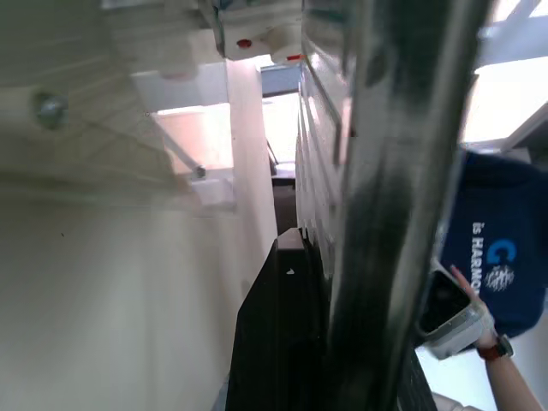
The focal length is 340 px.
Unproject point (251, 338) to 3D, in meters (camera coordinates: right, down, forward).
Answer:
(-0.004, 0.024, 0.061)

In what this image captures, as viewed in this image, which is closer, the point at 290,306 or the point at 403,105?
the point at 403,105

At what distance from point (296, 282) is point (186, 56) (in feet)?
0.797

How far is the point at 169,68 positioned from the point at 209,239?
133mm

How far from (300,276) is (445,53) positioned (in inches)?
1.86

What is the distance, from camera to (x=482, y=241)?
2.770ft

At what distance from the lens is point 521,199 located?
84.4cm

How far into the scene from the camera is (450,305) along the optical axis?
0.221m

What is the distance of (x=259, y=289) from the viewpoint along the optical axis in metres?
0.068

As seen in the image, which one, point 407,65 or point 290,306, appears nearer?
point 407,65

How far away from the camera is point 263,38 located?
26.3 centimetres

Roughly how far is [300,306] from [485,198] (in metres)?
0.953

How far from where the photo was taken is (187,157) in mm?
250

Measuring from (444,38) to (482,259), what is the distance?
0.964 metres

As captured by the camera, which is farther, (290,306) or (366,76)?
(290,306)

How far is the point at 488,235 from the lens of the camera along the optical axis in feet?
2.765

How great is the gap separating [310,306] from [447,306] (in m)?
0.197

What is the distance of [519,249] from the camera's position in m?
0.836

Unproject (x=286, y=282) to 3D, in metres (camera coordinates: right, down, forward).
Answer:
(0.002, 0.015, 0.069)

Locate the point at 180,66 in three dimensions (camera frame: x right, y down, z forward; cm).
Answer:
(-6.9, -10.4, 24.7)

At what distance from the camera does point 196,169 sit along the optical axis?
0.866ft
